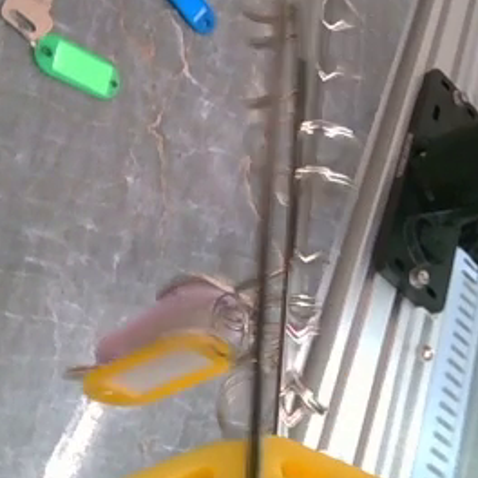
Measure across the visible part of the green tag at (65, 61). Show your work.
Actual size ≈ 4.7 cm
Endpoints: (34, 46), (118, 86)
Size in pixels = √((118 - 34)² + (86 - 46)²) = 93 px
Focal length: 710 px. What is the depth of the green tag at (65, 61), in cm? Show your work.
Depth = focal length × actual size / size in pixels = 710 × 4.7 / 93 = 35.9 cm
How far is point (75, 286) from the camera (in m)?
0.334
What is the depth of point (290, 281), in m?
0.420
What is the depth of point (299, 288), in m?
0.428
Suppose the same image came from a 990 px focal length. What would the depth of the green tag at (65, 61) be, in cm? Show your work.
Depth = focal length × actual size / size in pixels = 990 × 4.7 / 93 = 50.0 cm
